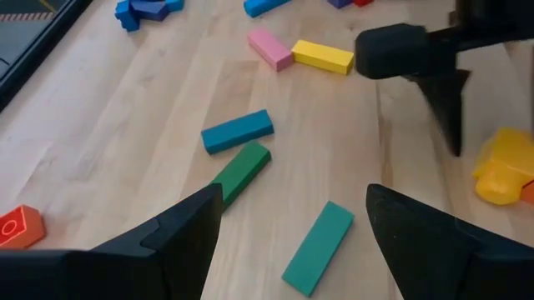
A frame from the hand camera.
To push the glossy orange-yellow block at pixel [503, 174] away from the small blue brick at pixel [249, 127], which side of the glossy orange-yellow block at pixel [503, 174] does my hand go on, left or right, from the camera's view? left
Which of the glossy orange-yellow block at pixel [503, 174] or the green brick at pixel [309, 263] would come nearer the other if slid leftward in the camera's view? the glossy orange-yellow block
